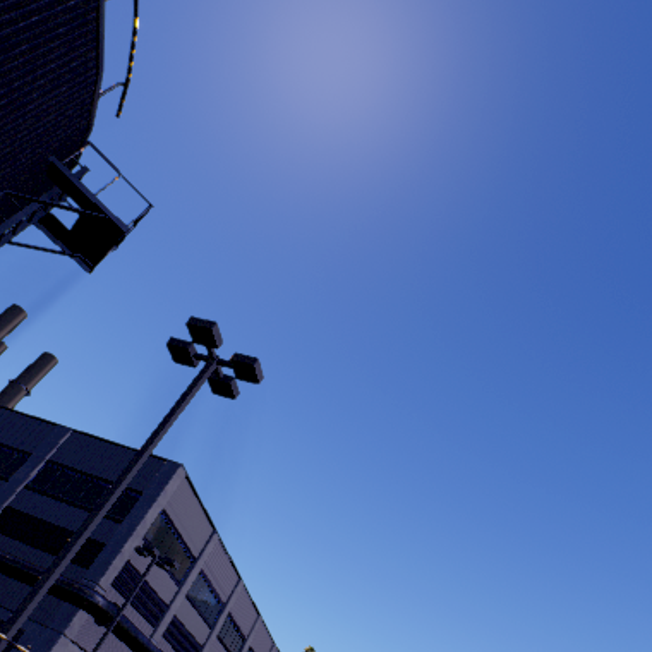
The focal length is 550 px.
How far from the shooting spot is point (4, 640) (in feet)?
28.6

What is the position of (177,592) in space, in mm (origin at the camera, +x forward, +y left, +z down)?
(33248, 9311, 17137)

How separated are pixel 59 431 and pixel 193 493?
899 centimetres

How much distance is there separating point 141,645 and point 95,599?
5.76 meters

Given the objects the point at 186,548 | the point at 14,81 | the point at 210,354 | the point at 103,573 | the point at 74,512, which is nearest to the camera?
the point at 14,81

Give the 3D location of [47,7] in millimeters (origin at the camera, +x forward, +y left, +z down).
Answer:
(10212, 4566, -5114)

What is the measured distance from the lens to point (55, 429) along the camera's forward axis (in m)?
34.1

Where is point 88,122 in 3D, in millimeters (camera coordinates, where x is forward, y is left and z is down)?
(13215, 5191, -4305)

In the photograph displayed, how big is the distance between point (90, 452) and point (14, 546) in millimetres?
6334

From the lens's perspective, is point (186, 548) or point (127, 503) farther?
point (186, 548)

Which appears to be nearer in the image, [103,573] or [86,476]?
[103,573]

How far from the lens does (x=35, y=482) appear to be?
31595 millimetres

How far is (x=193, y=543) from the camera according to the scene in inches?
1346

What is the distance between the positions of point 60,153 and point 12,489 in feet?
82.4

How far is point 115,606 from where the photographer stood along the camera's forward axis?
25984 millimetres

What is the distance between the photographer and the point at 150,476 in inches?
1220

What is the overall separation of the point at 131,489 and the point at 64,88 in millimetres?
24111

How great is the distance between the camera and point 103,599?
2510cm

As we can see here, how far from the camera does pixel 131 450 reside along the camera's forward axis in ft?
107

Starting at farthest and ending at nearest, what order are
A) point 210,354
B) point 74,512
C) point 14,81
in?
point 74,512
point 210,354
point 14,81

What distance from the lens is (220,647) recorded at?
4079 cm

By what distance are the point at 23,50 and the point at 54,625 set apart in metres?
25.0

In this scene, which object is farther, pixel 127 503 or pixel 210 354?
pixel 127 503
